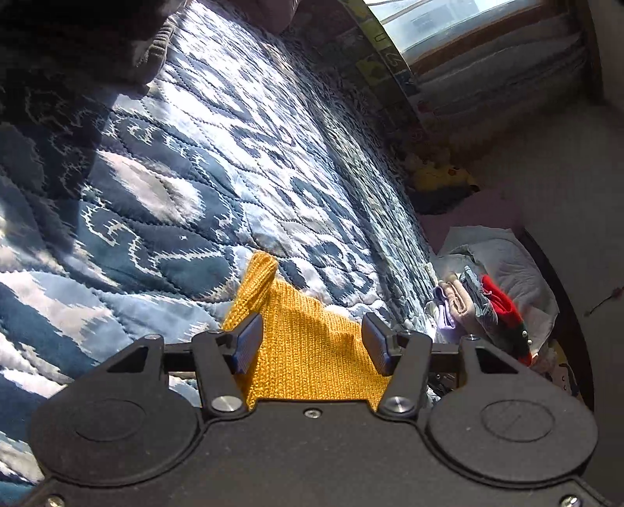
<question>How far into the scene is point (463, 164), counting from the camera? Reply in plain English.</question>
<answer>That's 1.67 m.</answer>
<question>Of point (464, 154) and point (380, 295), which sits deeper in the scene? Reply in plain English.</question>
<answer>Point (464, 154) is the farther one.</answer>
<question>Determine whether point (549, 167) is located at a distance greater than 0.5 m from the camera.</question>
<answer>yep</answer>
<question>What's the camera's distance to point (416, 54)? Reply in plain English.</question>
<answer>Its depth is about 1.28 m.</answer>
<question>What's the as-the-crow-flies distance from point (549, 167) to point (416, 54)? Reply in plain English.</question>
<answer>Best guess: 1.06 m.</answer>
